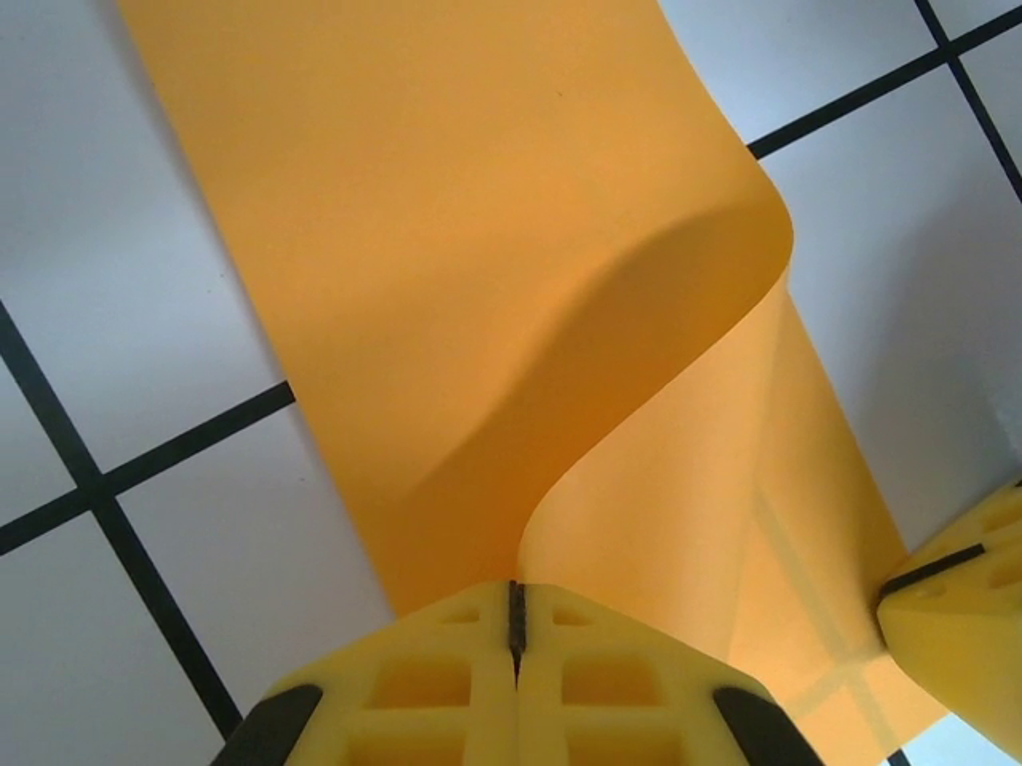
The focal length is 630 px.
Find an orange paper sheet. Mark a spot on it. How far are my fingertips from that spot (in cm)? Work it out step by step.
Where the fingertips would meet: pixel (517, 616), depth: about 9.4 cm
Orange paper sheet: pixel (508, 243), depth: about 11.8 cm
Ahead = object depth - fingertip depth = 11.8 - 9.4 = 2.4 cm
Right of the fingertips: about -0.1 cm
Down from the fingertips: about -6.1 cm
Total distance = sqrt(ahead^2 + right^2 + down^2) = sqrt(2.4^2 + (-0.1)^2 + (-6.1)^2) = 6.6 cm
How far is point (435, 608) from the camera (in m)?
0.082
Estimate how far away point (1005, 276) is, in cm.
14.5
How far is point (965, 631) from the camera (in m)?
0.102
